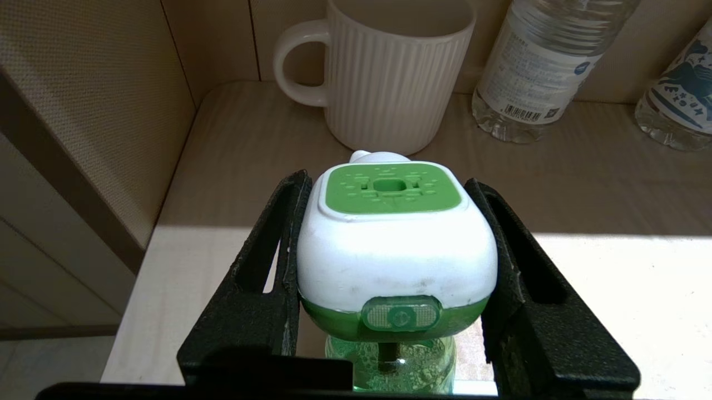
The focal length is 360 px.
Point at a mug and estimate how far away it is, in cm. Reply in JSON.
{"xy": [396, 40], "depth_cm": 20.0}
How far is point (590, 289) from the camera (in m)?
0.217
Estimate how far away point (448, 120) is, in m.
0.308
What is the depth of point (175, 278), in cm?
20.1
